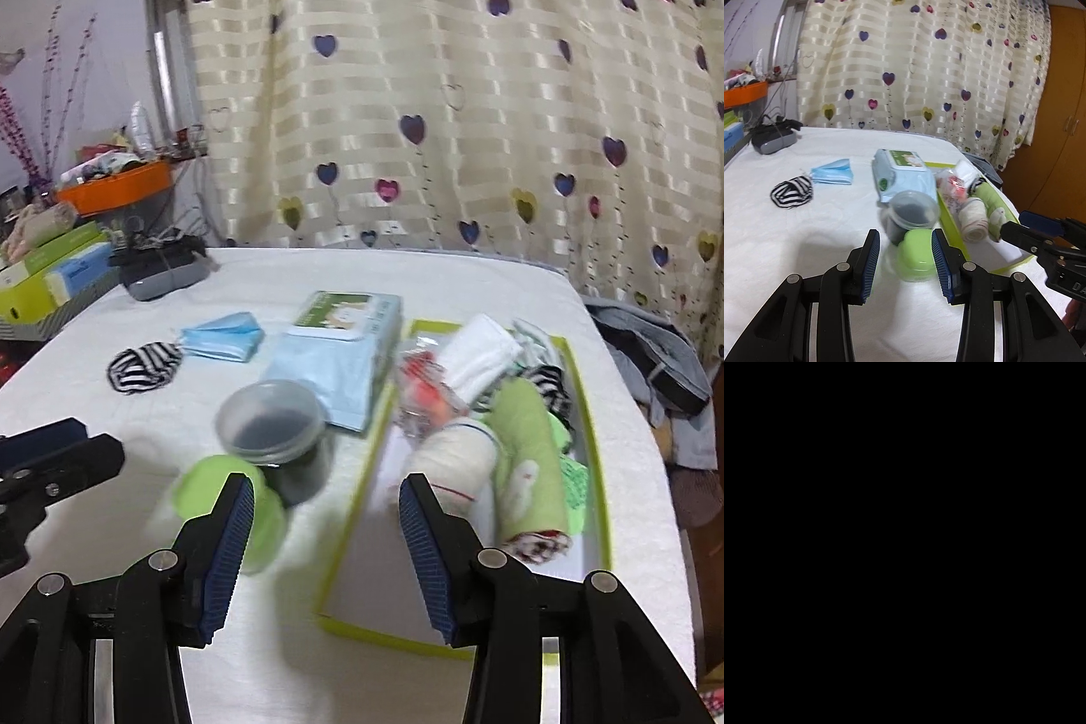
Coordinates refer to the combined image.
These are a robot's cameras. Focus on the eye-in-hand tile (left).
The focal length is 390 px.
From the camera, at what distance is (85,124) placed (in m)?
0.75

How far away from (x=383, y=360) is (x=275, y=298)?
0.25 metres

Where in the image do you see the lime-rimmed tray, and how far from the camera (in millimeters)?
[590, 458], 232 millimeters

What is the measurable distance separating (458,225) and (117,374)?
639 mm

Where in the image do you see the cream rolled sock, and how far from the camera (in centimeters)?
[454, 462], 21.2 centimeters

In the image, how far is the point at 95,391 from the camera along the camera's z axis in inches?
14.24

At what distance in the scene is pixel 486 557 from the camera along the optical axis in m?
0.07

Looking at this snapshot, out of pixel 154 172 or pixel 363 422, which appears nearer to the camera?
pixel 363 422

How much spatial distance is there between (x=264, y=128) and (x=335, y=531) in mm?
724

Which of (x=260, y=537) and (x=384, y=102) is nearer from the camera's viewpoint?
(x=260, y=537)

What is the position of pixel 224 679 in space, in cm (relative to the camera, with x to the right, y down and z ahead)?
(-6.9, 16.8, 14.8)

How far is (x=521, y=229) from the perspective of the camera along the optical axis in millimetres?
734

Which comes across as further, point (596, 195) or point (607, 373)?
point (596, 195)

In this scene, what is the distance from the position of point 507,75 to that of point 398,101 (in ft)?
0.73

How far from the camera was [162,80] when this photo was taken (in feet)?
2.31

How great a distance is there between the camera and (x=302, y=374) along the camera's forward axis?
0.28 metres

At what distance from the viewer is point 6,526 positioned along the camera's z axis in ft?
0.22

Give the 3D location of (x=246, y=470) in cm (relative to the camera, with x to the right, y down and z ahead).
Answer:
(-6.2, 5.8, 20.1)

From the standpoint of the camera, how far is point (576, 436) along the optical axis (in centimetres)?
26.6
